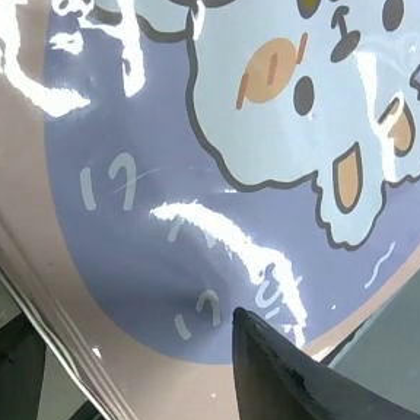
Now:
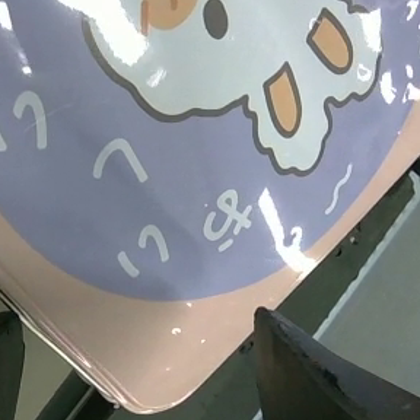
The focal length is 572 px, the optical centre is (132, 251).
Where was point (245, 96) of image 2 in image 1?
[315, 172]
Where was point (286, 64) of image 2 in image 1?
[356, 144]
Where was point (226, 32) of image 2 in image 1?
[311, 110]
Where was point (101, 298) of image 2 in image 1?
[151, 358]
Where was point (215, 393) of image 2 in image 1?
out of view
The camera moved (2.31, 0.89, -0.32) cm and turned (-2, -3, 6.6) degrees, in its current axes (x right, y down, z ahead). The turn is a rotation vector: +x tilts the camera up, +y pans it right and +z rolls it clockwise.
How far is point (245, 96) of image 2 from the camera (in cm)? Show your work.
Match in image 1: (315, 172)
Lens distortion: small
With the camera's turn undone = (315, 172) rotated by (2, 3, -6.6) degrees = (338, 127)
Disparity in x = 338 - 245 = 93 px
Pixels from centre = 338 - 132 = 206 px
Depth = (focal length * move right - pixels from centre * move ahead) / disparity = (572 * 2.31 - 206 * (-0.32)) / 93 = (1321.32 - (-65.92)) / 93 = 1387.24 / 93 = 14.9 cm
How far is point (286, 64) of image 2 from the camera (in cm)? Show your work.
Match in image 1: (356, 144)
Lens distortion: small
With the camera's turn undone = (356, 144) rotated by (2, 3, -6.6) degrees = (378, 93)
Disparity in x = 378 - 286 = 92 px
Pixels from centre = 378 - 132 = 246 px
Depth = (focal length * move right - pixels from centre * move ahead) / disparity = (572 * 2.31 - 246 * (-0.32)) / 92 = (1321.32 - (-78.72)) / 92 = 1400.04 / 92 = 15.2 cm
